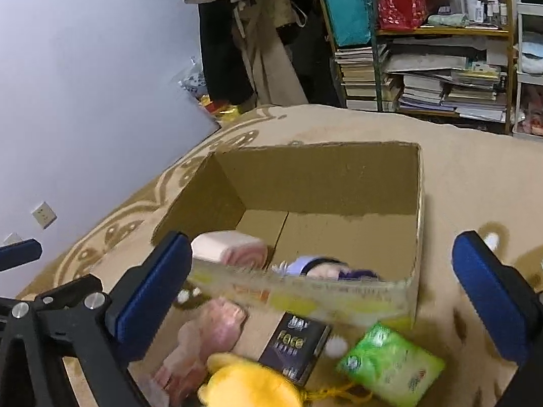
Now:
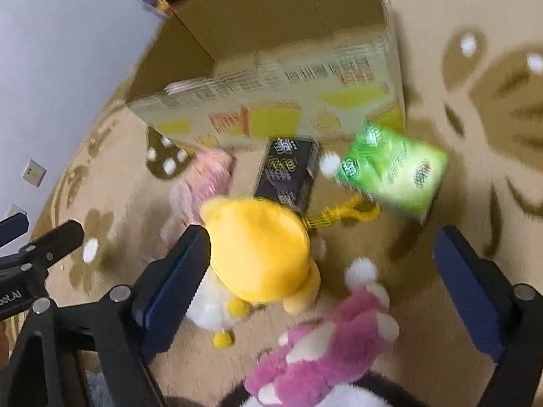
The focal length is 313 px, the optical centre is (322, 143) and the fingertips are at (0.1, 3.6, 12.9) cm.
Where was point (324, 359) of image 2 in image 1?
out of view
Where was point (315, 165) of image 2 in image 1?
[322, 346]
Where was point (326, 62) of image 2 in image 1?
[351, 286]
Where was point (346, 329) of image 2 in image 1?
out of view
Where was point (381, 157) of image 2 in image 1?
[383, 359]
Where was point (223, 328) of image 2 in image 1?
out of view
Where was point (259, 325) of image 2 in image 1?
out of view
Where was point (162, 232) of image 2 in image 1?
[166, 361]
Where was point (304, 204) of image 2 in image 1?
[304, 379]
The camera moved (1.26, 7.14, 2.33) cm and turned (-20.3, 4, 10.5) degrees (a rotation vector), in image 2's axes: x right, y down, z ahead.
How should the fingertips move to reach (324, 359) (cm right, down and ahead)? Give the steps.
In image 1: out of view, so can't triangulate
Estimated depth ≈ 15.0 cm
Right of the camera ≈ 0.1 cm
Down from the camera ≈ 12.6 cm
From the fingertips = (right, down, depth) − fingertips = (0.1, 12.6, 15.0) − (0.1, 3.6, 12.9) = (0.0, 9.0, 2.1) cm
Between the fingers? no
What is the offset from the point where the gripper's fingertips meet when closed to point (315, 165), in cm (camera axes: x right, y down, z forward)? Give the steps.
In image 1: (322, 346)
Lens distortion: too large to triangulate
Estimated depth ≈ 27.4 cm
Right of the camera = (x − centre x) × depth / focal length = (315 − 322) × 27.4 / 313 = -0.6 cm
Down from the camera = (y − centre y) × depth / focal length = (165 − 143) × 27.4 / 313 = 1.9 cm
From the fingertips = (right, down, depth) − fingertips = (-0.6, 1.9, 27.4) − (0.1, 3.6, 12.9) = (-0.7, -1.7, 14.5) cm
Between the fingers? no
